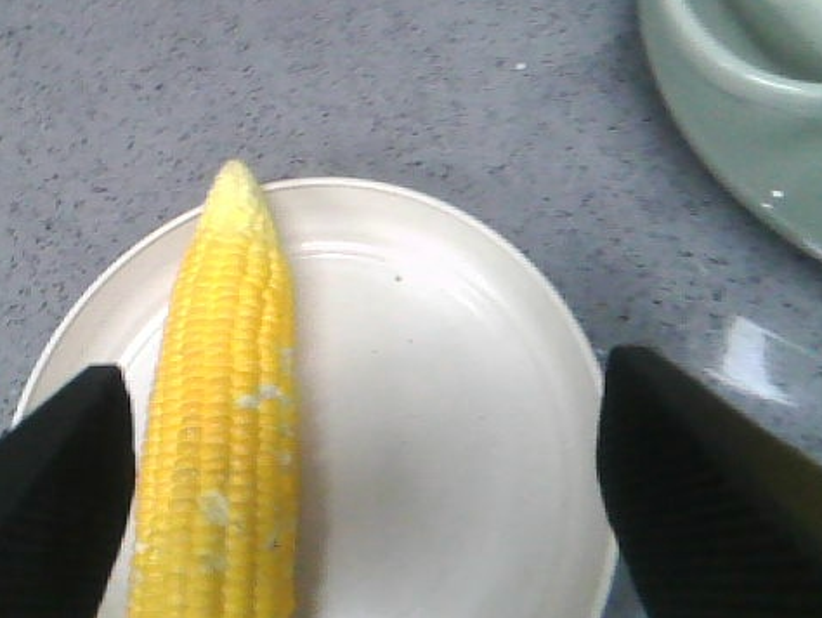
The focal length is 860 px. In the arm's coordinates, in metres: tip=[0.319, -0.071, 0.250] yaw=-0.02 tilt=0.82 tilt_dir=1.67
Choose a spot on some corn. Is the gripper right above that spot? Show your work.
Corn: at (217, 474)
Going straight down, the gripper lands at: (420, 508)
Error right in the picture ≈ -0.055 m
Error up in the picture ≈ 0.005 m
Picture right, in the arm's axes = (cos(yaw), sin(yaw)) = (cos(-0.02), sin(-0.02)) = (1.000, -0.020)
Picture up, in the arm's axes = (-sin(yaw), cos(yaw)) = (0.020, 1.000)
Move = error right × picture right + error up × picture up = -0.055 × (1.000, -0.020) + 0.005 × (0.020, 1.000) = (-0.055, 0.006) m
New position = tip + move = (0.319, -0.071) + (-0.055, 0.006) = (0.264, -0.065) m
Distance to move = √((-0.055)² + 0.006²) = 0.055 m
Lined up (within 0.02 m)? 0.055 ≥ 0.02, so no
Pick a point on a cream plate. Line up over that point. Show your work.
Cream plate: at (456, 532)
Going straight down, the gripper lands at: (420, 508)
Error right in the picture ≈ 0.011 m
Error up in the picture ≈ -0.008 m
Picture right, in the arm's axes = (cos(yaw), sin(yaw)) = (cos(-0.02), sin(-0.02)) = (1.000, -0.020)
Picture up, in the arm's axes = (-sin(yaw), cos(yaw)) = (0.020, 1.000)
Move = error right × picture right + error up × picture up = 0.011 × (1.000, -0.020) + (-0.008) × (0.020, 1.000) = (0.011, -0.008) m
New position = tip + move = (0.319, -0.071) + (0.011, -0.008) = (0.330, -0.079) m
Distance to move = √(0.011² + (-0.008)²) = 0.014 m
Lined up before moving (within 0.02 m)? 0.014 < 0.02, so yes
